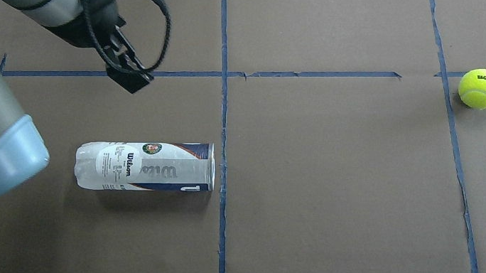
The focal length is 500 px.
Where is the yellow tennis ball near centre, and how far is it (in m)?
(481, 88), 0.824 m
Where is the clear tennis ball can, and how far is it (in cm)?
(99, 165), 76.2 cm
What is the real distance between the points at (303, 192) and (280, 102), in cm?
16.8
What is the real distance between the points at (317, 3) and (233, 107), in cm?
27.0
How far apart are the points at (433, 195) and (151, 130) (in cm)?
48.6
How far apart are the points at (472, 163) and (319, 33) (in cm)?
35.2
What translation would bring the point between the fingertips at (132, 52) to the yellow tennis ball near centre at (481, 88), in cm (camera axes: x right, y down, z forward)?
54.7, 3.4, 15.1
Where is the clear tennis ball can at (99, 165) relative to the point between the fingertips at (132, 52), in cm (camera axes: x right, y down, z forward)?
-6.8, 15.8, 8.9
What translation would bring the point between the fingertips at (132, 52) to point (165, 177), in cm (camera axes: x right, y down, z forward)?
2.9, 17.8, 10.9
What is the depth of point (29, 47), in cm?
91.1
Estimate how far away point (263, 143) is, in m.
0.852
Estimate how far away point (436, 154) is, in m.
0.851
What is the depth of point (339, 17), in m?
0.939
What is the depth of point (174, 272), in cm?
77.4
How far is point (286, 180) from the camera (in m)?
0.826
